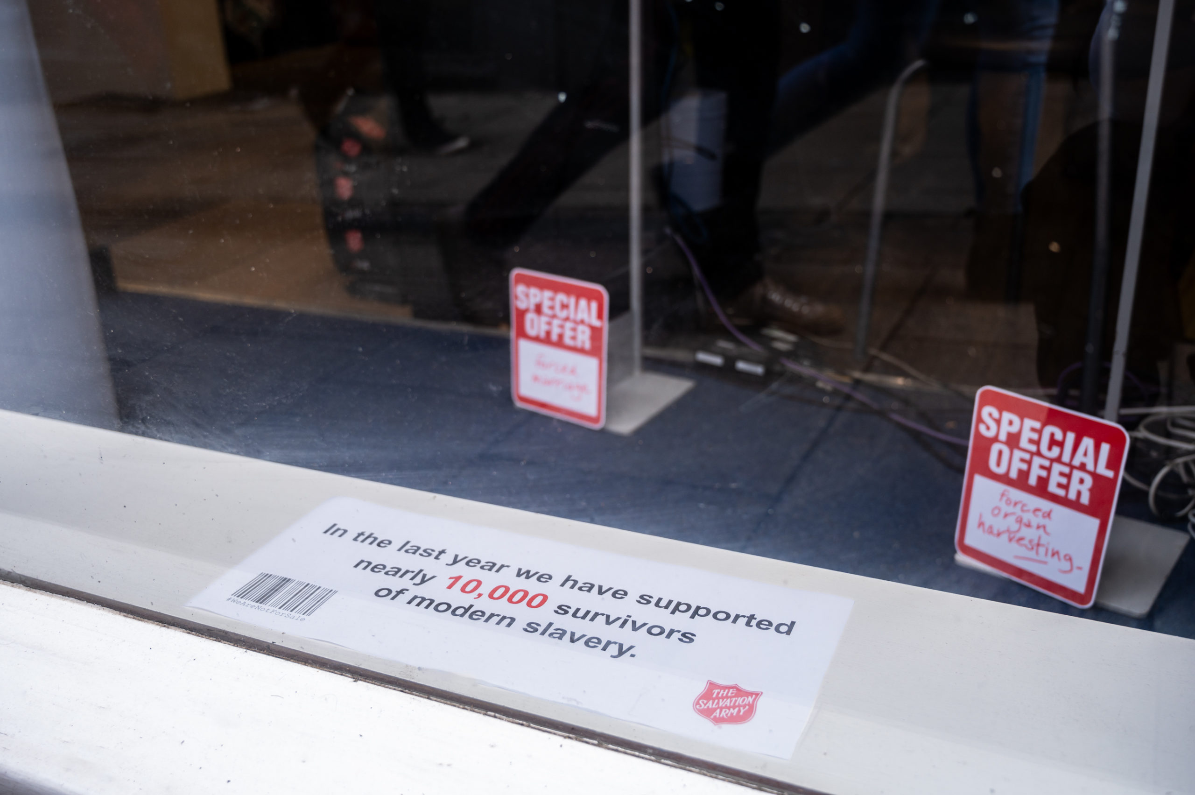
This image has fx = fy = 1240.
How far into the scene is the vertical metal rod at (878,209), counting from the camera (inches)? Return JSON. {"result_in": 59.1}
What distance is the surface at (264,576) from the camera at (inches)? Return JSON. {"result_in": 25.0}
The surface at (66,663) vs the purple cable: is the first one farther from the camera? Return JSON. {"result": false}
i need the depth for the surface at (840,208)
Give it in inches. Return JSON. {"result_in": 68.4}
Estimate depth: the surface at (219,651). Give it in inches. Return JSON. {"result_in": 24.4}
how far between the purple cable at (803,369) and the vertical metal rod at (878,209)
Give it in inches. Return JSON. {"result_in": 9.8}
